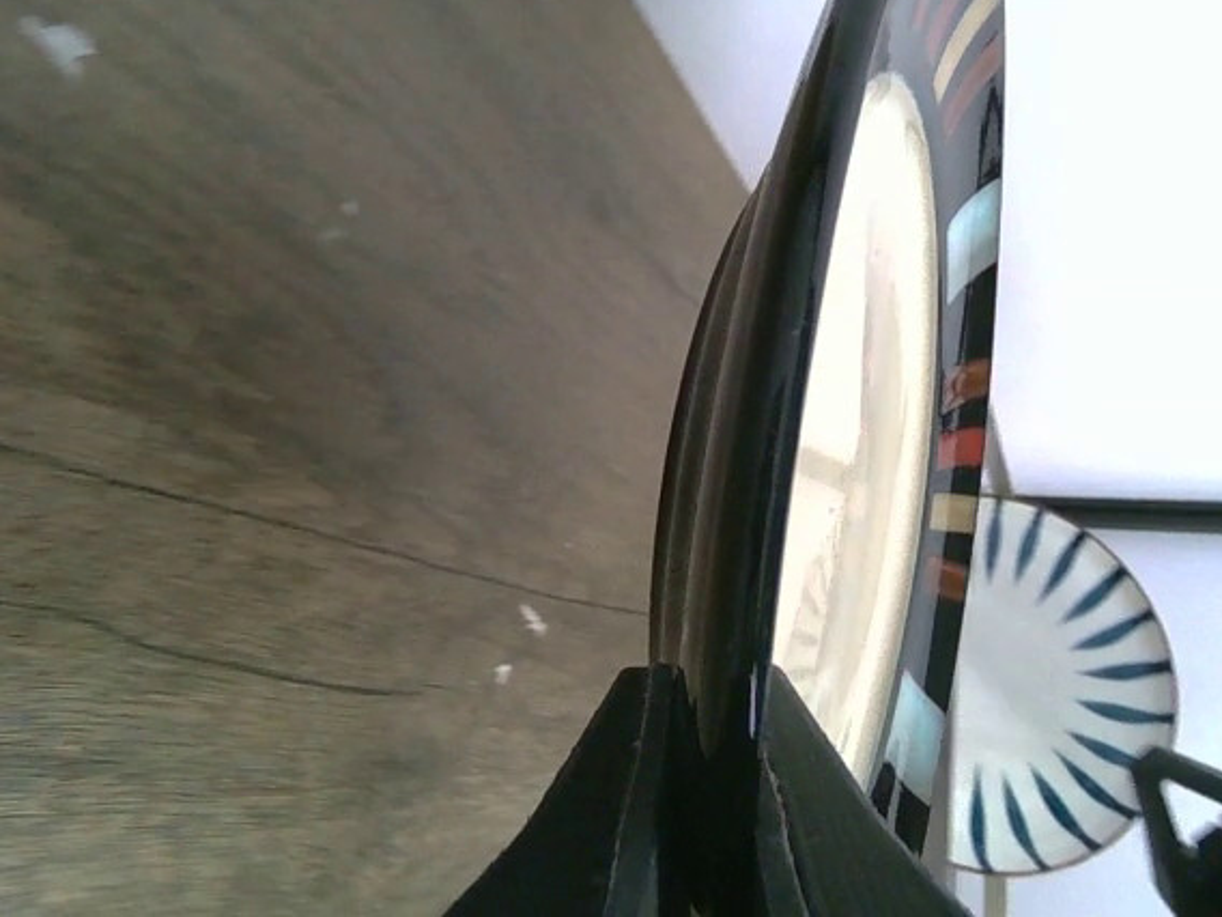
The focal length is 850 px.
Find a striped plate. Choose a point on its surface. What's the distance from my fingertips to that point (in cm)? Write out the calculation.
Where the fingertips would meet: at (702, 714), depth ~ 9.5 cm
Striped plate: at (1066, 692), depth ~ 46.9 cm
Forward = object depth - fingertip depth = 46.9 - 9.5 = 37.4 cm
Right of the fingertips ~ 20.6 cm
Down from the fingertips ~ 12.4 cm
Straight-line distance = sqrt(forward**2 + right**2 + down**2) = sqrt(37.4**2 + 20.6**2 + 12.4**2) = 44.5 cm
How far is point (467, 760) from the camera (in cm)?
23.2
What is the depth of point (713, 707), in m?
0.08
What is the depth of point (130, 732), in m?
0.15
